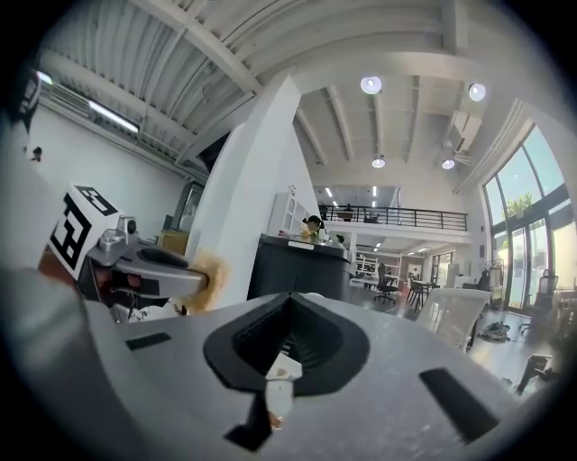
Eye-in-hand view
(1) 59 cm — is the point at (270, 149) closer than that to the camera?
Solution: no
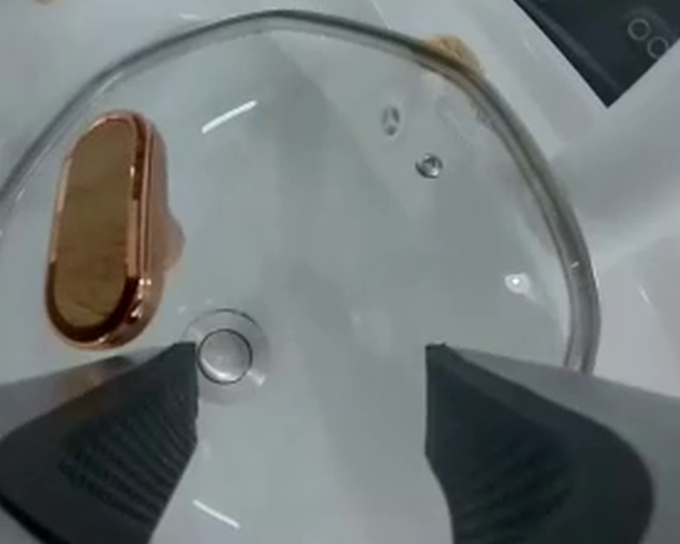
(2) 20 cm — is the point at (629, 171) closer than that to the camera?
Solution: yes
